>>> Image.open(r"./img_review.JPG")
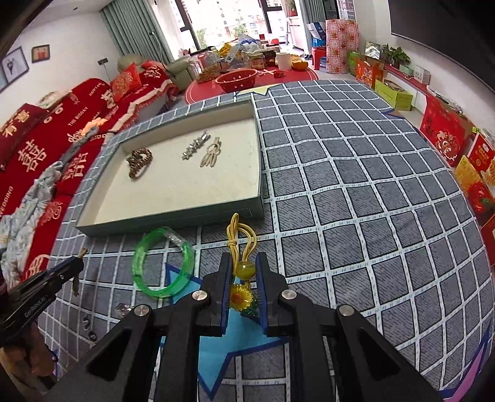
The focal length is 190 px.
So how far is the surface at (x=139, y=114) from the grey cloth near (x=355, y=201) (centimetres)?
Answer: Straight line: 164.8 centimetres.
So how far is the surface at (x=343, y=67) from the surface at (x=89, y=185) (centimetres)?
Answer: About 267.0 centimetres, straight-line.
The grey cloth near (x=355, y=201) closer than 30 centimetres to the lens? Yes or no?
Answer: Yes.
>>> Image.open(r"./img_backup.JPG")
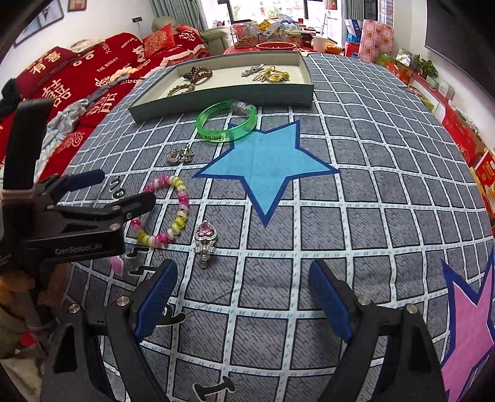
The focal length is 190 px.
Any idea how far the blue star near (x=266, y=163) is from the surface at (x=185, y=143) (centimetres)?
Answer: Straight line: 10.3 centimetres.
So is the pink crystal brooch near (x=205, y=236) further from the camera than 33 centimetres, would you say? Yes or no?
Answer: No.
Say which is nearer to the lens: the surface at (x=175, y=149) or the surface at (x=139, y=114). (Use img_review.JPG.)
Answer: The nearer one is the surface at (x=175, y=149).
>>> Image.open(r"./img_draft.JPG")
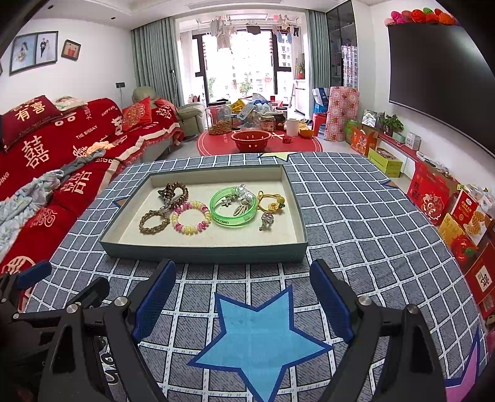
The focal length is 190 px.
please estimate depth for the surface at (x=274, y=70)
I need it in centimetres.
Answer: 383.2 centimetres.
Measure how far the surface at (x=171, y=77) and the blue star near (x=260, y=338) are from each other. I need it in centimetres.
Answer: Looks like 360.5 centimetres.
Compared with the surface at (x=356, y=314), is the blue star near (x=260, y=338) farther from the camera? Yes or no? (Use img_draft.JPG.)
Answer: Yes.
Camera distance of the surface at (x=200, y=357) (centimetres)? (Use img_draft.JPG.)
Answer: 13.2 centimetres, roughly.
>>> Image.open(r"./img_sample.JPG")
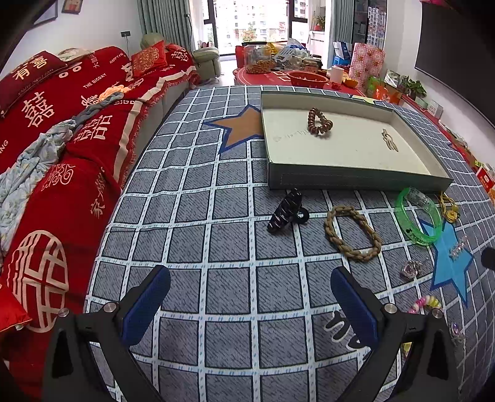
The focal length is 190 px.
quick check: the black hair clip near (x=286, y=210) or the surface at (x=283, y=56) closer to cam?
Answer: The black hair clip near (x=286, y=210), I think.
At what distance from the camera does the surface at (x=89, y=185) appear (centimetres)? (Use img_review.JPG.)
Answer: That's 34.4 centimetres.
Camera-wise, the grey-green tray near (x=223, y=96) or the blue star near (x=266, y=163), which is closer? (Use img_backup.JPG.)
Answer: The blue star is closer to the camera.
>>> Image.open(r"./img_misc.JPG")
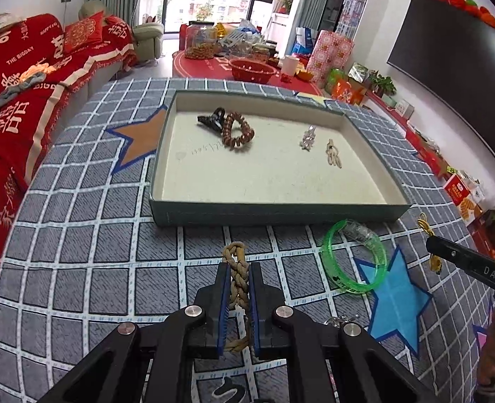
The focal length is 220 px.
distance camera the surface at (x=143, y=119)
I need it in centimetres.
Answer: It's about 27.3 centimetres away.
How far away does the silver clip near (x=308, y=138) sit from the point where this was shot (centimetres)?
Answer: 29.6 centimetres or so.
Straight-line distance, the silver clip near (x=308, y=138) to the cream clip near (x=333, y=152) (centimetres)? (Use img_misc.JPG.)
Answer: 4.4 centimetres
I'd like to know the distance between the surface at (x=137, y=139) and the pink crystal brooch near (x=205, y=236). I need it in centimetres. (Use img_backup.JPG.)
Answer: It's about 20.7 centimetres.
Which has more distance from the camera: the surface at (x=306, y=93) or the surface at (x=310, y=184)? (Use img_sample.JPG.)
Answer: The surface at (x=306, y=93) is deeper.
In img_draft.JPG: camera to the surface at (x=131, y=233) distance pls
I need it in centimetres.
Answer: Close to 27.5 centimetres.
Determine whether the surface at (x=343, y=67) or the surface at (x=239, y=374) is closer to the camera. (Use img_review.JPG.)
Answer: The nearer one is the surface at (x=239, y=374).
